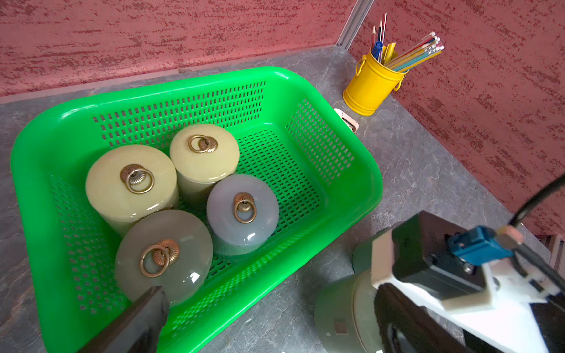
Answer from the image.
### Work out how far the spot at pixel x=14, y=245 is from the camera's viewpoint. In mm, please.
225 mm, roughly.

### What is the true 3D distance from the spot at pixel x=495, y=1 to the spot at pixel x=435, y=294 (mm)?
Estimated: 650 mm.

### Please report the distance between the lens and the spot at pixel x=152, y=115. In mm, please.
Approximately 280 mm.

### Judging from the image, how far is the spot at pixel x=313, y=160 from the spot at pixel x=459, y=90 (mm)?
471 mm or so.

